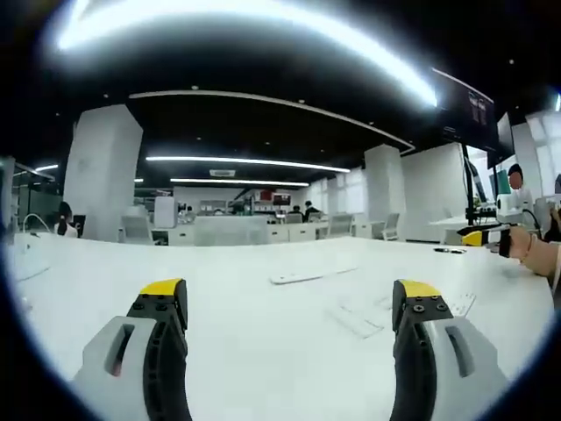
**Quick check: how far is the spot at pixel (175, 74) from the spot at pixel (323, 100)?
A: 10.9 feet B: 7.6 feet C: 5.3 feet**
B

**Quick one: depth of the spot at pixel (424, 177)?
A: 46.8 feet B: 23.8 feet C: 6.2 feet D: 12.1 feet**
D

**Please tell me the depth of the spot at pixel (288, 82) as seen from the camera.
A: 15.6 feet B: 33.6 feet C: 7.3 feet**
C

